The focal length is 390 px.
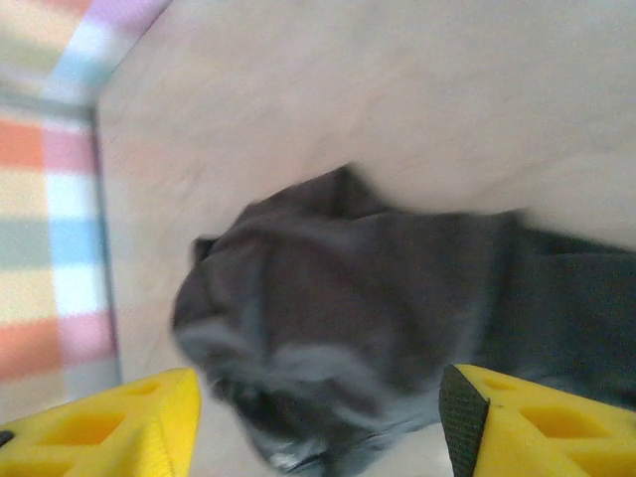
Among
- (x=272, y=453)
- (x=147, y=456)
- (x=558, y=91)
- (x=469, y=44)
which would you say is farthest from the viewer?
(x=272, y=453)

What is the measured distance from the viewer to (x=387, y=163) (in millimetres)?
297

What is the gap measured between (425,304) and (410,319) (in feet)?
0.04

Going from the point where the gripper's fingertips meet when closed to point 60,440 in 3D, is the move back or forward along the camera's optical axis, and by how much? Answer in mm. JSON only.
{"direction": "back", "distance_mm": 27}

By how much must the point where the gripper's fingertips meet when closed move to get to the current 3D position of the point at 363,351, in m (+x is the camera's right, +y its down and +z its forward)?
(0.031, 0.038, 0.164)

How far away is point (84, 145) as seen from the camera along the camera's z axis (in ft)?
2.48

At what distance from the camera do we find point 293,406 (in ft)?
1.16

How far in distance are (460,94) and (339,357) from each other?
19.5cm

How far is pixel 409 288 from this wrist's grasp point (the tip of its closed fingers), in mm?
161

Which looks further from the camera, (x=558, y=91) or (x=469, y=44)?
(x=469, y=44)

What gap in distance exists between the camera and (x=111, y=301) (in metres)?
0.74

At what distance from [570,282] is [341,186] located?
16.7 cm

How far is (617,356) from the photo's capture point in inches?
7.31

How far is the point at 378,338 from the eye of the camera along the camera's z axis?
0.823ft

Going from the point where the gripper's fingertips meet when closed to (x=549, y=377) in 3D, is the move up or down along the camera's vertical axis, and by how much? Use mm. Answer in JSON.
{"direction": "down", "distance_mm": 37}

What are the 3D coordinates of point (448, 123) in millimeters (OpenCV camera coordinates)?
(92, -79, 264)

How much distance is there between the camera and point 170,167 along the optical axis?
525mm

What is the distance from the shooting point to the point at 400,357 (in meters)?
0.24

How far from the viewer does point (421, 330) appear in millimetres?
233

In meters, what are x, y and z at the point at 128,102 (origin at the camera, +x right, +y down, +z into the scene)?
(-0.291, -0.216, 0.612)

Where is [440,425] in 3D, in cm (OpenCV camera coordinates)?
(9.0, 13.1, 27.3)

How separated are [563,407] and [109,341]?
0.79 meters

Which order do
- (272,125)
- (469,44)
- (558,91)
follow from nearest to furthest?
(558,91)
(469,44)
(272,125)

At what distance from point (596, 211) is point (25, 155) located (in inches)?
32.36

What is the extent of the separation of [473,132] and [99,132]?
675 millimetres

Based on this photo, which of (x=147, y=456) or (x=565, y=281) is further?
(x=565, y=281)

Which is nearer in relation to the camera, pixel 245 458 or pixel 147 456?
pixel 147 456
